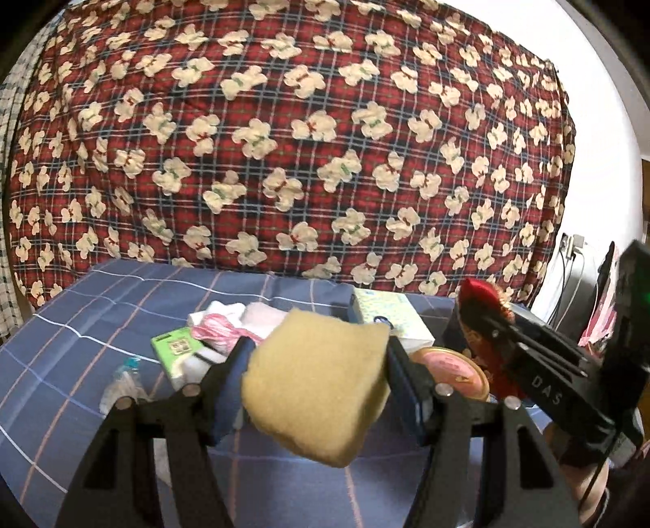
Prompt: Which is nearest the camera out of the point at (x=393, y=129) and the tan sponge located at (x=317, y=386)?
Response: The tan sponge located at (x=317, y=386) sits closer.

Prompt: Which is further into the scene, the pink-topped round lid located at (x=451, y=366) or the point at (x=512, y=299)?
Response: The point at (x=512, y=299) is the farther one.

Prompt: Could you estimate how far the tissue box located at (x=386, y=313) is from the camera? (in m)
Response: I'd say 0.318 meters.

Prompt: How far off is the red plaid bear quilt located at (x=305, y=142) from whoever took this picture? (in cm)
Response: About 37.8 centimeters from the camera.

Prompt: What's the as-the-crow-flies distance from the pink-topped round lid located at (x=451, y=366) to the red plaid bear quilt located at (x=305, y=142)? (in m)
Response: 0.395 meters or so.

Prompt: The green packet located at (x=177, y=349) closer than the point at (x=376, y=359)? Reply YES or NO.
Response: NO.

